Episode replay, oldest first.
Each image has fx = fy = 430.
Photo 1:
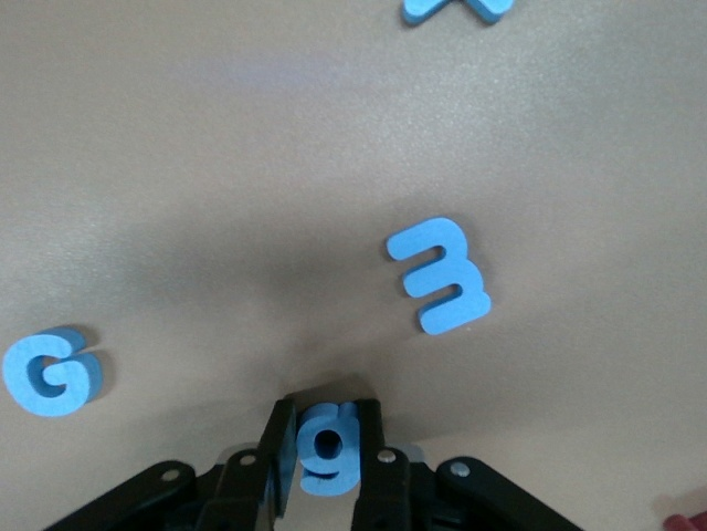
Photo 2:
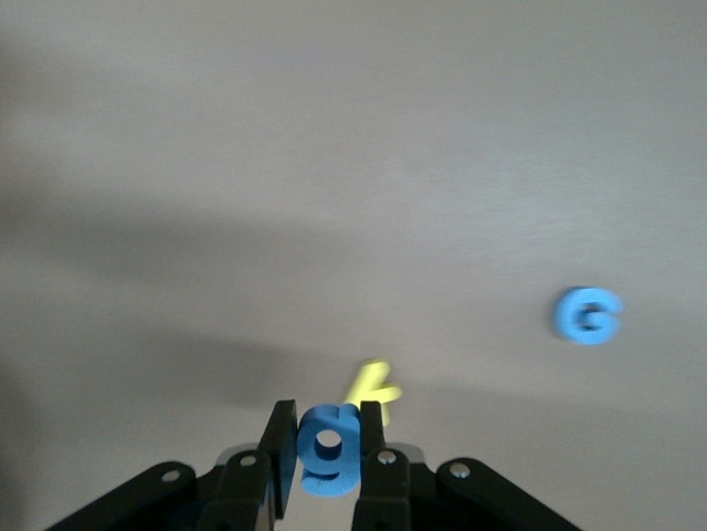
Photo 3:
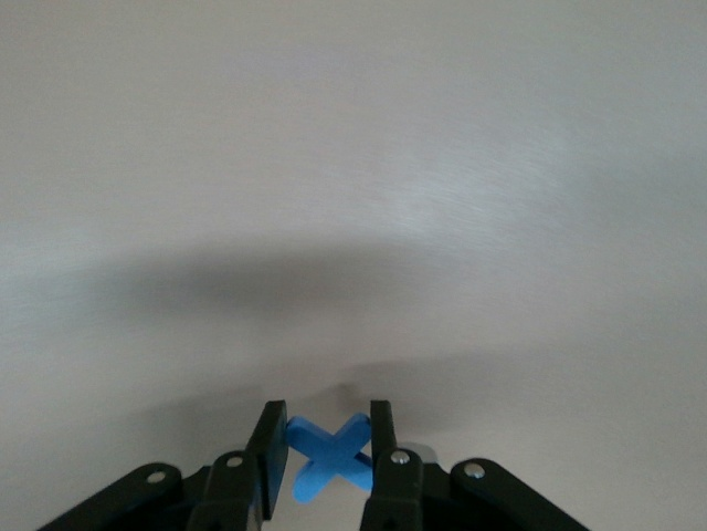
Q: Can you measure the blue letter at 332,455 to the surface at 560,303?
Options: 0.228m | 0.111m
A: 0.111m
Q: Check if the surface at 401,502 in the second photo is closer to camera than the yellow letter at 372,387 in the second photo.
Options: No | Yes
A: Yes
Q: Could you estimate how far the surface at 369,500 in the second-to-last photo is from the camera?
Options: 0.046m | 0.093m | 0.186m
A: 0.093m
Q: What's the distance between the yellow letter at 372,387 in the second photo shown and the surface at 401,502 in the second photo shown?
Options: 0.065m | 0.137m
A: 0.137m
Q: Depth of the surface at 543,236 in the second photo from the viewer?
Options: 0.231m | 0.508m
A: 0.231m
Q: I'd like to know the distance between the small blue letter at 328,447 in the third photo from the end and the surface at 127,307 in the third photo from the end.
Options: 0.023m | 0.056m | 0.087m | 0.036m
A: 0.087m
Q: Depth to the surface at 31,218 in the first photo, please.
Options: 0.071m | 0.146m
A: 0.146m
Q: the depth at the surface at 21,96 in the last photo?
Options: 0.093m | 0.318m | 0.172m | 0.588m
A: 0.172m
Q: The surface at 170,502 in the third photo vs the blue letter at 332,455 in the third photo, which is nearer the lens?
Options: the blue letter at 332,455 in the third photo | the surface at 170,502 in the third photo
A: the surface at 170,502 in the third photo
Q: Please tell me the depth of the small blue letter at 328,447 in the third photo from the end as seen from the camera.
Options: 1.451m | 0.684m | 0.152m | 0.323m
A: 0.152m
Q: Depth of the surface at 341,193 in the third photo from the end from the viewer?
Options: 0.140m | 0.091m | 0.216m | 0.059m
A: 0.140m
